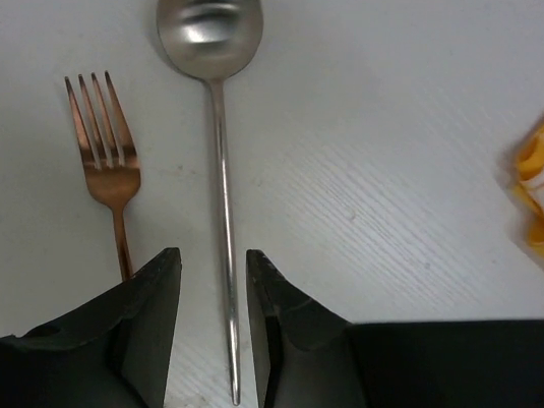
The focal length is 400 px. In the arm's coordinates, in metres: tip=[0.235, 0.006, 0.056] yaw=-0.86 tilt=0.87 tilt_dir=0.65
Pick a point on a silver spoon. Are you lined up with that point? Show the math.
Silver spoon: pixel (213, 23)
Going straight down, the gripper lands at: (215, 242)
Gap right in the picture: about -0.002 m
Gap up in the picture: about 0.096 m
Picture right, in the arm's axes = (cos(yaw), sin(yaw)) = (cos(-0.86), sin(-0.86)) = (0.652, -0.758)
Picture up, in the arm's axes = (-sin(yaw), cos(yaw)) = (0.758, 0.652)
Move = gap right * picture right + gap up * picture up = -0.002 * (0.652, -0.758) + 0.096 * (0.758, 0.652) = (0.071, 0.064) m
Target = tip + move = (0.235, 0.006) + (0.071, 0.064) = (0.306, 0.070) m
Distance to move = sqrt(0.071^2 + 0.064^2) = 0.096 m
Lined up (within 0.02 m)? 0.096 >= 0.02, so no
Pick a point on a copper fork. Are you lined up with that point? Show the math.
Copper fork: pixel (105, 157)
Going straight down, the gripper lands at: (215, 242)
Gap right in the picture: about -0.052 m
Gap up in the picture: about 0.041 m
Picture right, in the arm's axes = (cos(yaw), sin(yaw)) = (cos(-0.86), sin(-0.86)) = (0.652, -0.758)
Picture up, in the arm's axes = (-sin(yaw), cos(yaw)) = (0.758, 0.652)
Move = gap right * picture right + gap up * picture up = -0.052 * (0.652, -0.758) + 0.041 * (0.758, 0.652) = (-0.003, 0.066) m
Target = tip + move = (0.235, 0.006) + (-0.003, 0.066) = (0.232, 0.072) m
Distance to move = sqrt((-0.003)^2 + 0.066^2) = 0.066 m
Lined up (within 0.02 m)? 0.066 >= 0.02, so no
